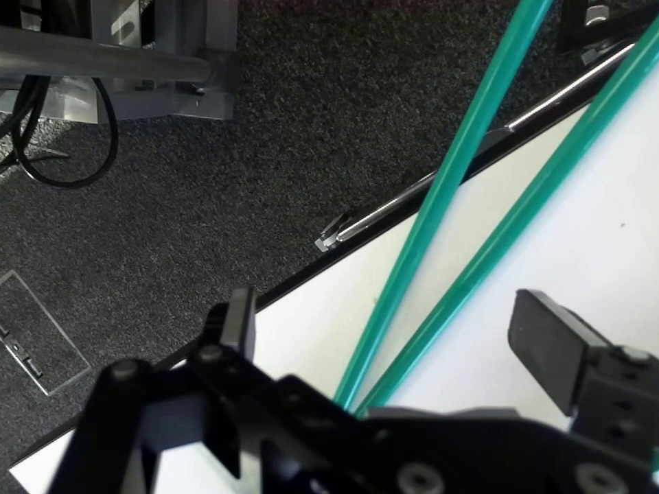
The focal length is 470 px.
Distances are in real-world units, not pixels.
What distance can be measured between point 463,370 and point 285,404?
0.466 feet

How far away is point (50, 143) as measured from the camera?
1029mm

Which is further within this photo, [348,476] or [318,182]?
[318,182]

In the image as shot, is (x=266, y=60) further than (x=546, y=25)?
Yes

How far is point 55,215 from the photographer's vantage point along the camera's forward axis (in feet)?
3.566

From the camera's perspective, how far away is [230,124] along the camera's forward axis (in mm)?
950

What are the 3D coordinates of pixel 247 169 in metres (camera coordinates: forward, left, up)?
(0.974, 0.173, 0.164)

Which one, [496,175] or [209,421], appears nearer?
[209,421]

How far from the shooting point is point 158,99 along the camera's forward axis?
811mm

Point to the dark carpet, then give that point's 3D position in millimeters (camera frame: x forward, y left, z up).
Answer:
[163, 226], at (1047, 380, 48)

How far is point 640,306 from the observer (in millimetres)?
193

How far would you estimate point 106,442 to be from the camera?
82 millimetres

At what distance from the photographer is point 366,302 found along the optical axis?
211 millimetres

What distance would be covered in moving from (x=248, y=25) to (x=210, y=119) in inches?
7.70

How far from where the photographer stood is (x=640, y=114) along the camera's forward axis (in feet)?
0.566

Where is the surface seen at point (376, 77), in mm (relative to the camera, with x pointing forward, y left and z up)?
(880, -85, 314)

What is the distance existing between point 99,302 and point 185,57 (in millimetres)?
722

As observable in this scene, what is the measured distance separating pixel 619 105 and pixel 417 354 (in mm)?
119
